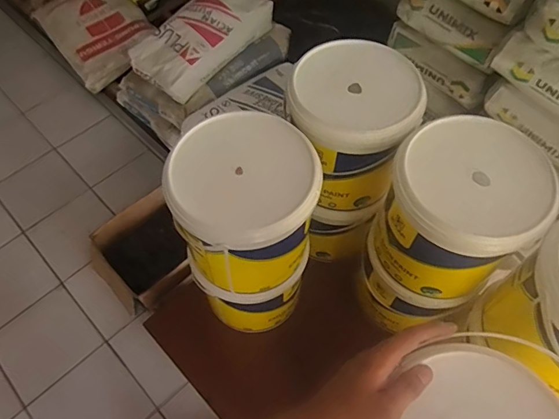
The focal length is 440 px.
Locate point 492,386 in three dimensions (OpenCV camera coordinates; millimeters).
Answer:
(188, 156, 386)

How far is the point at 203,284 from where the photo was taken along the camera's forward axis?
24.62 inches

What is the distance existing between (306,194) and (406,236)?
0.150 m

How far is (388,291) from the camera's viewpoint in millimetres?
687

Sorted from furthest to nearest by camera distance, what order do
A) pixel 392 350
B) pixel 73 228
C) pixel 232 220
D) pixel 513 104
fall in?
pixel 73 228
pixel 513 104
pixel 232 220
pixel 392 350

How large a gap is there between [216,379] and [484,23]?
1060 millimetres

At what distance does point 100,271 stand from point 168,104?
660mm

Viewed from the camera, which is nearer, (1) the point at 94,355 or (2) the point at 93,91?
(1) the point at 94,355

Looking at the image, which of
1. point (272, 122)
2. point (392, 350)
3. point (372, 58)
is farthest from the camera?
point (372, 58)

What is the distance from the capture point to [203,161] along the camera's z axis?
1.684ft

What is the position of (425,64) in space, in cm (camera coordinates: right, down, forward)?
(43.4, -43.0, 130.2)

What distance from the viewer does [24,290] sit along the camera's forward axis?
4.992 feet

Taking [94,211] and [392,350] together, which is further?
[94,211]

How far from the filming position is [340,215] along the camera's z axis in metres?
0.699

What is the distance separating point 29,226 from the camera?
163.5 centimetres

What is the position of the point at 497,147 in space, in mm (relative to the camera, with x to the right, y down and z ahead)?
(265, -76, 534)

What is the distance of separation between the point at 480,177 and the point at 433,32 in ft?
2.876

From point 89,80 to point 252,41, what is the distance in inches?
28.63

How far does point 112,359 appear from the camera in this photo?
56.00 inches

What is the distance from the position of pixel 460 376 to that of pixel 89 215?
1.788 m

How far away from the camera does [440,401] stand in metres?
0.391

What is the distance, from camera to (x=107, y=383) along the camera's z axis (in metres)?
1.418

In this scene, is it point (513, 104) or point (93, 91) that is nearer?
point (513, 104)
